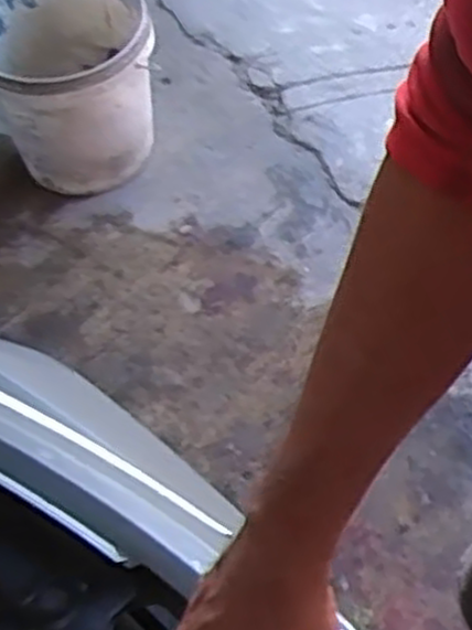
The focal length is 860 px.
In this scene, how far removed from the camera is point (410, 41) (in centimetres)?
202.6

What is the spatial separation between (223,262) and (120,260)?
0.590ft

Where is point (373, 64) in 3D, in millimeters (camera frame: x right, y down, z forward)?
(310, -565, 1875)

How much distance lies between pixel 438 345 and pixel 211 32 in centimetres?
154.3

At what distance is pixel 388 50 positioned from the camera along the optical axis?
1.955m

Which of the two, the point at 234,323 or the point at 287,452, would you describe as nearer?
the point at 287,452

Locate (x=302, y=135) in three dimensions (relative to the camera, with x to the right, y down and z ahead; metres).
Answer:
(0.130, -0.351, 1.642)

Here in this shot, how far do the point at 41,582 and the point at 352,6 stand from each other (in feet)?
5.743

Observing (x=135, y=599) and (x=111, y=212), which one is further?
(x=111, y=212)

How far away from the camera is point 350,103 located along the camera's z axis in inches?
68.82

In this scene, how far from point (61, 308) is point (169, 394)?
0.248 m

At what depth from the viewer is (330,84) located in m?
1.752

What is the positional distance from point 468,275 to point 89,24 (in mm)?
1295

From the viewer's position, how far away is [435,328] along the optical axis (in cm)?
39.3

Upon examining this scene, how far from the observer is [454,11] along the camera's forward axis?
0.321 m

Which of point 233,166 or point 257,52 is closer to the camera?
point 233,166

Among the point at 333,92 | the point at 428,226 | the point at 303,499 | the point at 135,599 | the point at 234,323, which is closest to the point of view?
the point at 428,226

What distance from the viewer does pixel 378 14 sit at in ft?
6.635

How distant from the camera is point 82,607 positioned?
54.7 cm

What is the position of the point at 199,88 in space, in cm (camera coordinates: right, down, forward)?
(-7.5, -45.2, 168.2)

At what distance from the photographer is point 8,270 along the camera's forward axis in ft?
4.949

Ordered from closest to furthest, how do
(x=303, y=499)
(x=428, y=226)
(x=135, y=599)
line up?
(x=428, y=226) < (x=303, y=499) < (x=135, y=599)

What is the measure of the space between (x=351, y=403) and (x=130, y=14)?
1.233 m
